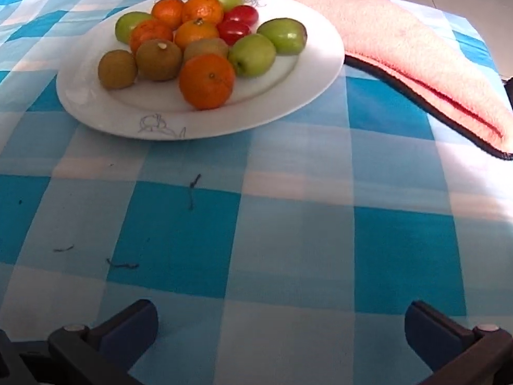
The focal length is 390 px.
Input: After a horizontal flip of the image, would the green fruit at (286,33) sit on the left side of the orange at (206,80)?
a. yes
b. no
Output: a
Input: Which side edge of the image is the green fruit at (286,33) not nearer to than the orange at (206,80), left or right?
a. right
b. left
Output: b
